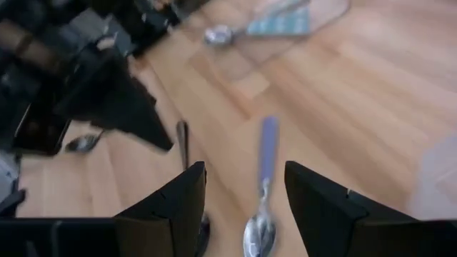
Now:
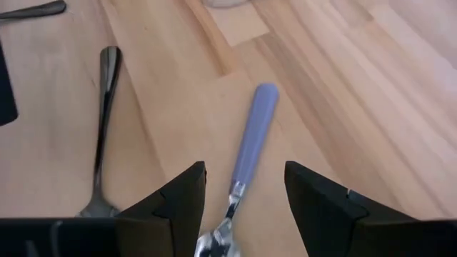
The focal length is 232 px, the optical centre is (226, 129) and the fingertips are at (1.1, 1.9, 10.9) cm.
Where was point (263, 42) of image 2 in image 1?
[268, 91]
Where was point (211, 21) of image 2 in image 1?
[234, 88]
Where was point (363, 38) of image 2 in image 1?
[335, 70]
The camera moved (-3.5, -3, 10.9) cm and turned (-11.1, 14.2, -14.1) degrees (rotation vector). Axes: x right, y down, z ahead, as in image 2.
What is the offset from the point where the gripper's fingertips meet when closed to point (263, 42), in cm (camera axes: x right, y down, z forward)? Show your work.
In image 1: (268, 91)
Lens distortion: small
Corrected for the turn = (268, 91) rotated by (11.1, -14.2, 14.1) degrees = (225, 49)
Shift in x = 225 - 263 = -38 px
Pixels from centre = 225 - 226 = -1 px
Depth = (focal length * move right - pixels from centre * move ahead) / shift = (232 * (-3.5) - (-1) * 10.9) / (-38) = (-812 - (-10.9)) / (-38) = -801.1 / (-38) = 21.1 cm
Right of the camera = (x - centre x) * depth / focal length = (263 - 226) * 21.1 / 232 = 3.4 cm
Down from the camera = (y - centre y) * depth / focal length = (42 - 129) * 21.1 / 232 = -7.9 cm
Offset = (right, down, depth) - fingertips = (3.4, -7.9, 21.1) - (1.1, 1.9, 10.9) = (2.3, -9.8, 10.2) cm
Would closing now pinch that exact spot? no
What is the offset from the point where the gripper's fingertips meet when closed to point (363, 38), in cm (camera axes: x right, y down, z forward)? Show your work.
In image 1: (335, 70)
Lens distortion: small
Corrected for the turn = (335, 70) rotated by (11.1, -14.2, 14.1) degrees = (291, 48)
Shift in x = 291 - 363 = -72 px
Pixels from centre = 291 - 226 = 65 px
Depth = (focal length * move right - pixels from centre * move ahead) / shift = (232 * (-3.5) - 65 * 10.9) / (-72) = (-812 - 708.5) / (-72) = -1520.5 / (-72) = 21.1 cm
Right of the camera: about 12.7 cm
Down from the camera: about -8.4 cm
Offset = (right, down, depth) - fingertips = (12.7, -8.4, 21.1) - (1.1, 1.9, 10.9) = (11.6, -10.3, 10.2) cm
Would closing now pinch that exact spot? no
